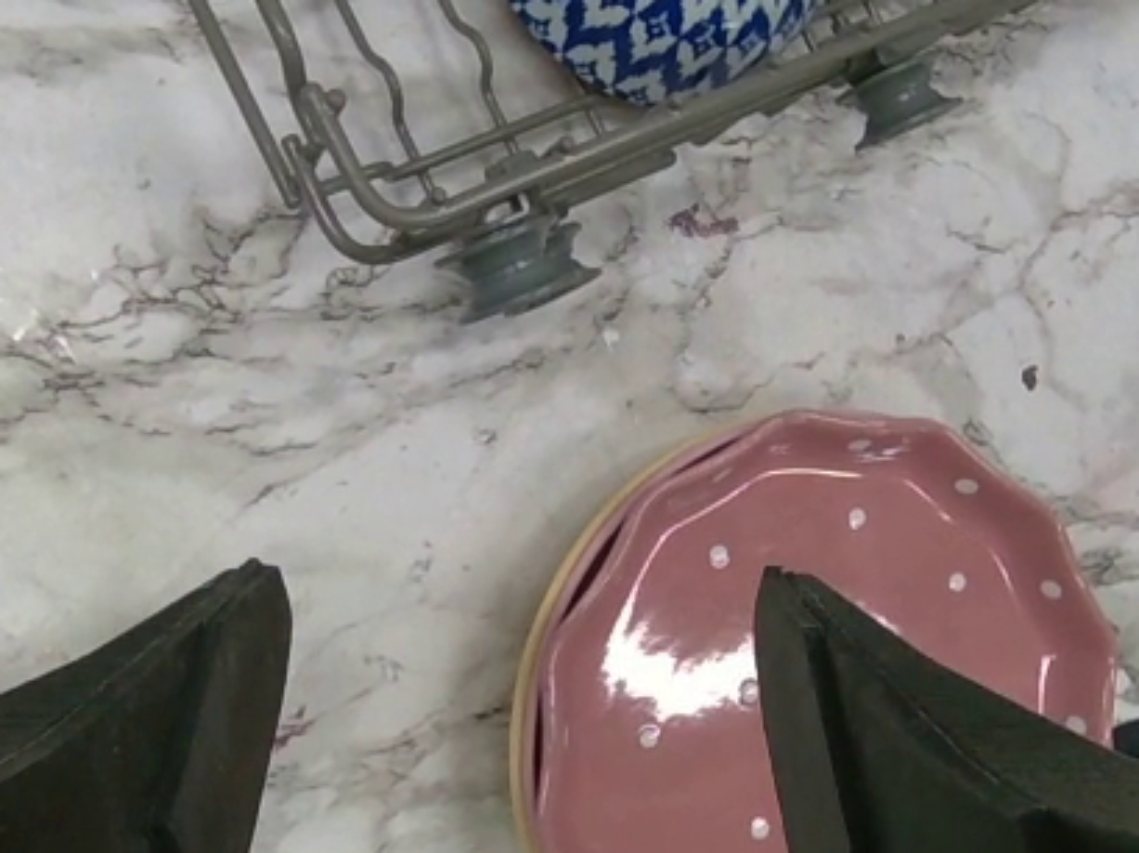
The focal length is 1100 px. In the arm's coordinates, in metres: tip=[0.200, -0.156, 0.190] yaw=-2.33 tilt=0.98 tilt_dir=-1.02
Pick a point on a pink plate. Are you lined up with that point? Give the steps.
Pink plate: pixel (661, 851)
Spot straight below the gripper: (323, 558)
Error right in the picture ≈ 0.095 m
Error up in the picture ≈ -0.086 m
Picture right, in the arm's axes = (cos(yaw), sin(yaw)) = (cos(-2.33), sin(-2.33)) = (-0.688, -0.725)
Picture up, in the arm's axes = (-sin(yaw), cos(yaw)) = (0.725, -0.688)
Move = error right · picture right + error up · picture up = 0.095 · (-0.688, -0.725) + (-0.086) · (0.725, -0.688) = (-0.128, -0.010) m
New position = tip + move = (0.200, -0.156) + (-0.128, -0.010) = (0.072, -0.166) m
Distance to move = √((-0.128)² + (-0.010)²) = 0.128 m
Lined up (within 0.02 m)? 0.128 ≥ 0.02, so no
